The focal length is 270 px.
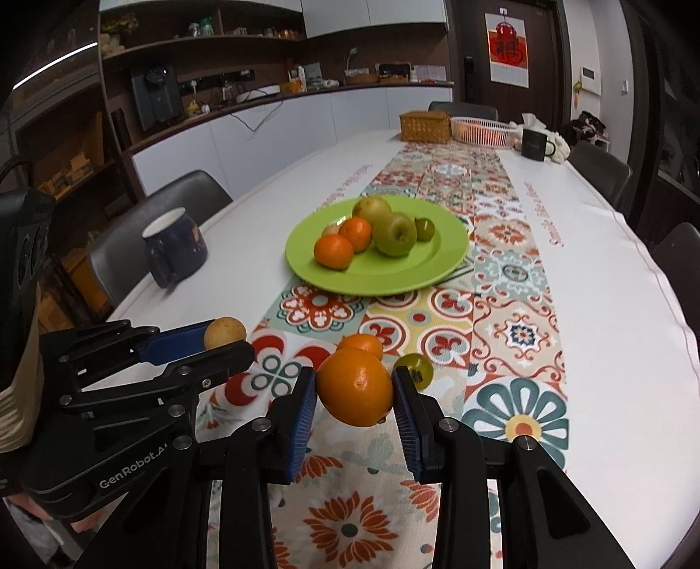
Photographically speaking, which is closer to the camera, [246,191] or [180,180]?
[180,180]

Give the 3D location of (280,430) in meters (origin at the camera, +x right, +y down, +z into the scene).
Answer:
(-0.023, 0.040, 0.075)

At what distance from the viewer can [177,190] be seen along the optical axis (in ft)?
1.555

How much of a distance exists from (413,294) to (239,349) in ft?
0.589

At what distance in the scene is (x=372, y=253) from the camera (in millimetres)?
312

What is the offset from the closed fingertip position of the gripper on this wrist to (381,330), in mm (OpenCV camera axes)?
(23, -11, 106)

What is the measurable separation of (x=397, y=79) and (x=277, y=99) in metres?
0.938

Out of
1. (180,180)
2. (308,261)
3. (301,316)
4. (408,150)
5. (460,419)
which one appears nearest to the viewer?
(460,419)

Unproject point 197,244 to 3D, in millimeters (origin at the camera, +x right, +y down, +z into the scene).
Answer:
(-227, -83, 337)

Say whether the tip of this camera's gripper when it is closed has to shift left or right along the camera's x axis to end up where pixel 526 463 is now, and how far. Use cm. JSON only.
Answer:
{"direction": "right", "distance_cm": 4.7}

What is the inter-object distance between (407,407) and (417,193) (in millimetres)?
432

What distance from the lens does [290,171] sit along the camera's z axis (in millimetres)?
652

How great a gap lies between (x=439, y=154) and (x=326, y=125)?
1.372 meters

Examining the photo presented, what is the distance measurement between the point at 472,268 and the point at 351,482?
244 millimetres

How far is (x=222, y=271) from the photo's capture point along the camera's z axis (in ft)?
1.114

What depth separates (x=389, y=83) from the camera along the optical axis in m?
1.429

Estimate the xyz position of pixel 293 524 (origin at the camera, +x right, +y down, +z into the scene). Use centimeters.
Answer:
(-3.9, 14.3, 12.6)

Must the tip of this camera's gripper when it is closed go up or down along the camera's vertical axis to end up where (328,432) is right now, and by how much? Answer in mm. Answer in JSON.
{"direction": "down", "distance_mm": 56}

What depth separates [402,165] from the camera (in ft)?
1.890

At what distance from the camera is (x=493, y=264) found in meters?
0.284

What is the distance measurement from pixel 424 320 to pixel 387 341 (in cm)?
4.0

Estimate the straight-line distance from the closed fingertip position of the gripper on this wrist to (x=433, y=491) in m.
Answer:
0.097

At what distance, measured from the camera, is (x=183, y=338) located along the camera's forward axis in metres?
0.134

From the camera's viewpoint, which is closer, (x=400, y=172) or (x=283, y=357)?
(x=283, y=357)

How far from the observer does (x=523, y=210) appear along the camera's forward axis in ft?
1.231

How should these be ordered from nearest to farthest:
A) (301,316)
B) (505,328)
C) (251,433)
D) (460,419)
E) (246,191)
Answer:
(251,433) < (460,419) < (505,328) < (301,316) < (246,191)

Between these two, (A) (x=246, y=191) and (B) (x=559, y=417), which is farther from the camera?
(A) (x=246, y=191)
